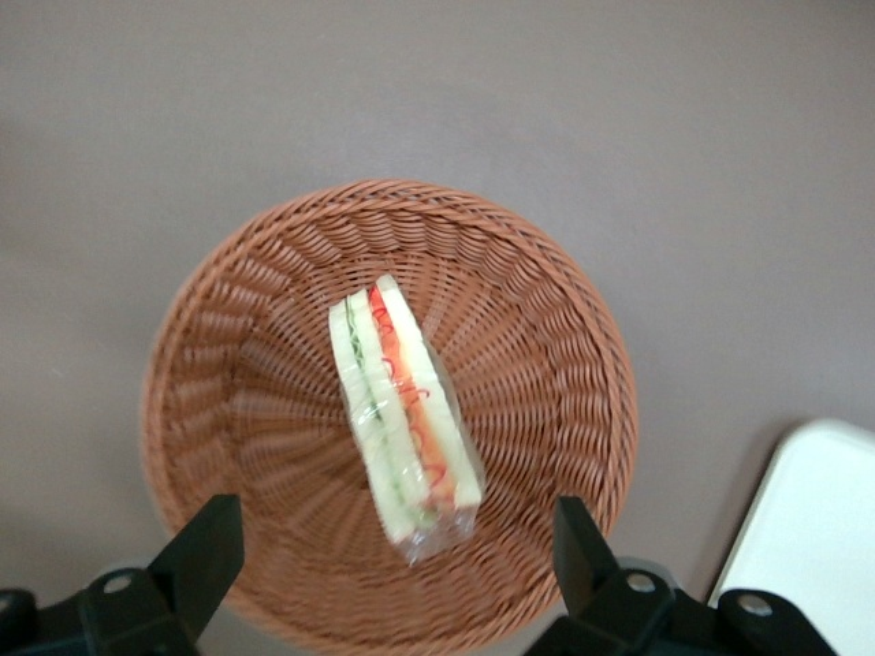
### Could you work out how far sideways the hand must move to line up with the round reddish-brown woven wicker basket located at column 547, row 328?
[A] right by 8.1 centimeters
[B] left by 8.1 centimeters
A

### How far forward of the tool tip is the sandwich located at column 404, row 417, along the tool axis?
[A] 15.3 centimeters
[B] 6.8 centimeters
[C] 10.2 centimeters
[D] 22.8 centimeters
C

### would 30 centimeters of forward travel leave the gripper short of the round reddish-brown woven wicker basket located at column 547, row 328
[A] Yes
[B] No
B

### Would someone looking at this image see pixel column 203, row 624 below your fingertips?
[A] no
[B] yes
B

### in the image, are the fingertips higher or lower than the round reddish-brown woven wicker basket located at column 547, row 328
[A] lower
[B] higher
A

